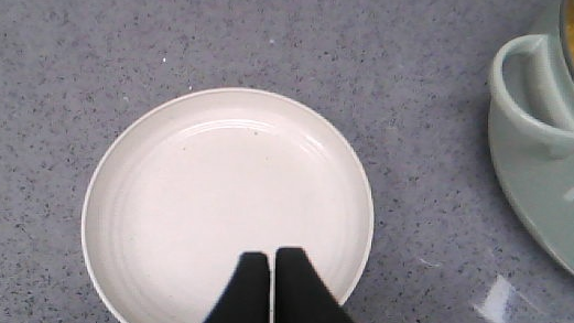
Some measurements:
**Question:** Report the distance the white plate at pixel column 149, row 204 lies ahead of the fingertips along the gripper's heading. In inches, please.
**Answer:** 9.8 in.

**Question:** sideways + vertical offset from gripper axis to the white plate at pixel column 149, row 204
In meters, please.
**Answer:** Aligning the claw with the white plate at pixel column 149, row 204 in the tool frame takes 0.079 m left and 0.107 m down.

